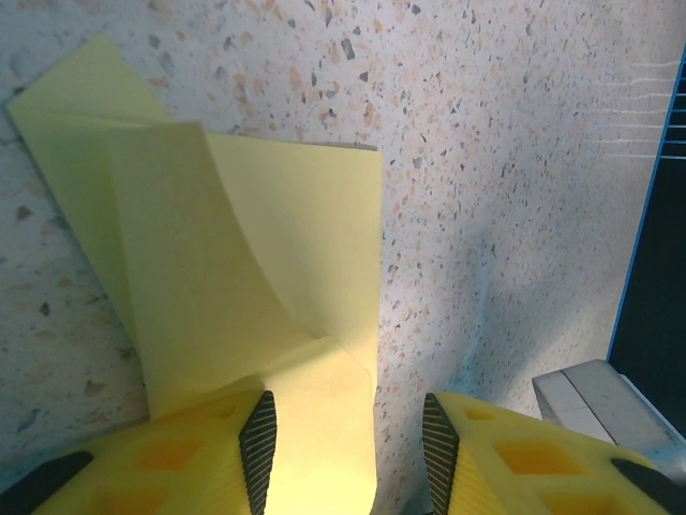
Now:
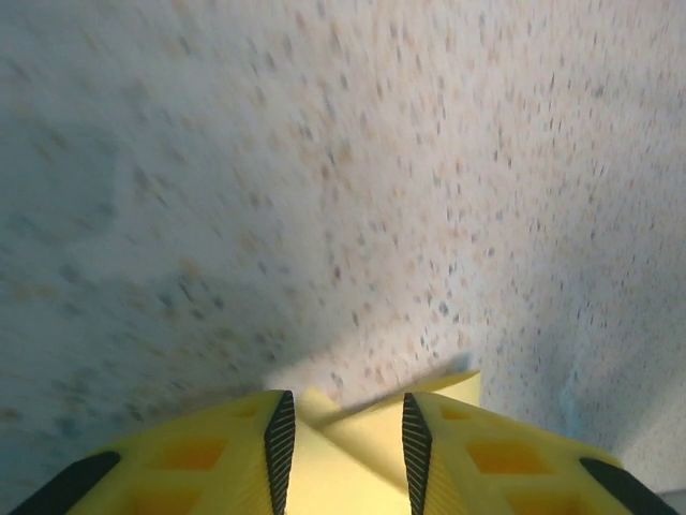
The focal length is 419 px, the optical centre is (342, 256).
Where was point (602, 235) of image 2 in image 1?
[533, 87]
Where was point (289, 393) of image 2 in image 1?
on the gripper
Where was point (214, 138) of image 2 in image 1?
out of view
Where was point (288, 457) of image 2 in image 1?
on the gripper
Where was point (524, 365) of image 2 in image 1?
[441, 202]
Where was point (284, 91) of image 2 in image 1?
out of view
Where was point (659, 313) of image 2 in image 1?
[570, 221]
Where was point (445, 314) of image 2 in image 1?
[345, 60]
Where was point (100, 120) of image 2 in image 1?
out of view
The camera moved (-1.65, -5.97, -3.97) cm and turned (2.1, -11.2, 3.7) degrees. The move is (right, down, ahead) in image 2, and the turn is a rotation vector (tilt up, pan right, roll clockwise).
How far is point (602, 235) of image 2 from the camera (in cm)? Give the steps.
Same point in image 1: (533, 87)
Lens distortion: small
Without the rotation = (533, 87) rotated by (-2.1, 11.2, -3.7) degrees = (626, 70)
Disparity in y = 70 − 235 = -165 px
Pixels from centre = 70 − 256 = -186 px
Depth = (focal length × move down − pixels from centre × move ahead) / disparity = (419 × (-5.97) − (-186) × (-3.97)) / (-165) = (-2501.43 − 738.42) / (-165) = -3239.85 / (-165) = 19.6 cm
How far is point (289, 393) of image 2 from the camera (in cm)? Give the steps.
Same point in image 1: it moves with the camera, so can't triangulate
Depth ≈ 8.9 cm
